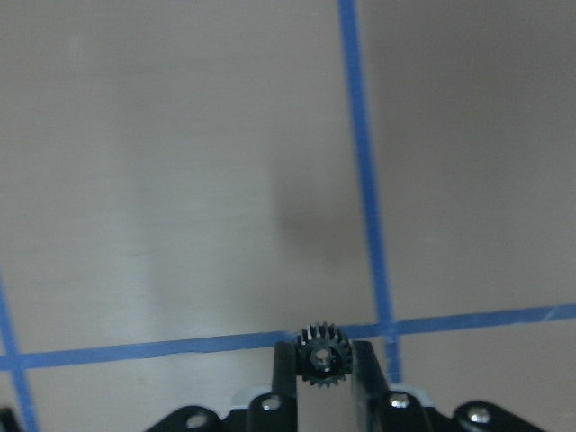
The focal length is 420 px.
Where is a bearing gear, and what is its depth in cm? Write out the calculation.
Position in the image: (325, 350)
Opposite edges: (323, 323), (325, 384)
Size in pixels = √((325 - 323)² + (384 - 323)²) = 61 px
Physical size ≈ 2.2 cm
Depth = focal length · physical size / size in pixels = 420 · 2.2 / 61 = 15.1 cm
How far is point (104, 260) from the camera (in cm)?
25.7
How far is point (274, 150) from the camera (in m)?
0.25
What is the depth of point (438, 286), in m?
0.26
